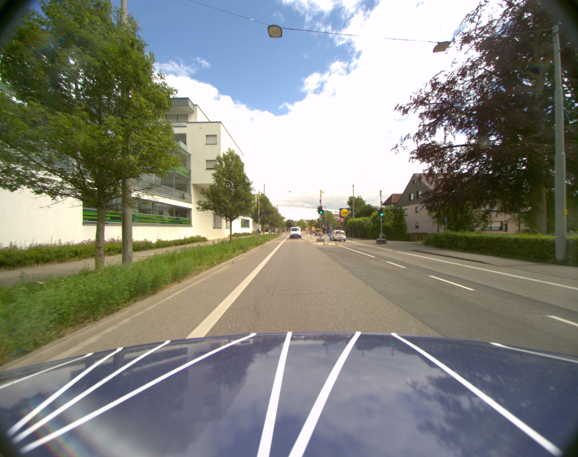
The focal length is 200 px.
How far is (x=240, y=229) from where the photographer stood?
44015 mm

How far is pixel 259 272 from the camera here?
806 cm

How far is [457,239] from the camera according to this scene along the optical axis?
14.0 meters

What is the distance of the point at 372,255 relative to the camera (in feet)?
44.7

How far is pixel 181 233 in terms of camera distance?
21.2 meters

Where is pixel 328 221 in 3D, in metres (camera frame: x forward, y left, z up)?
(72.19, -13.73, 3.15)

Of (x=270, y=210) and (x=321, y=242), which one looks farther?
(x=270, y=210)

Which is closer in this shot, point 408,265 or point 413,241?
point 408,265

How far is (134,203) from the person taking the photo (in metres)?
6.33

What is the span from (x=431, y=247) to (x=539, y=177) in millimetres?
7871

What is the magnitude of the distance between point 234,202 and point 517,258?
1670 cm

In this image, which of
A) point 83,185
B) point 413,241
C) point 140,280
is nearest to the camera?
point 140,280

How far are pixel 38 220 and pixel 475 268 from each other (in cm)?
2079

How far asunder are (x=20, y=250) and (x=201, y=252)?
22.5 feet

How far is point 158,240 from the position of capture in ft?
58.0

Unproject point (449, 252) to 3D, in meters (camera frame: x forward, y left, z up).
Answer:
(14.78, -11.58, -1.58)

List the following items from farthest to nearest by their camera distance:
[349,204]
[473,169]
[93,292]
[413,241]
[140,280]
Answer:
[349,204] > [413,241] > [473,169] > [140,280] > [93,292]

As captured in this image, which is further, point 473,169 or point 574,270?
point 473,169

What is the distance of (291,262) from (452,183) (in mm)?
17229

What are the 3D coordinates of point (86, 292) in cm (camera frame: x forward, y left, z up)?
(344, 346, -105)

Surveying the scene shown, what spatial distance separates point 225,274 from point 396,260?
9.37 meters

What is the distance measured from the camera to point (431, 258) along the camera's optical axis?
1286 cm

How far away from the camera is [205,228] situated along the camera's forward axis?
27171 millimetres
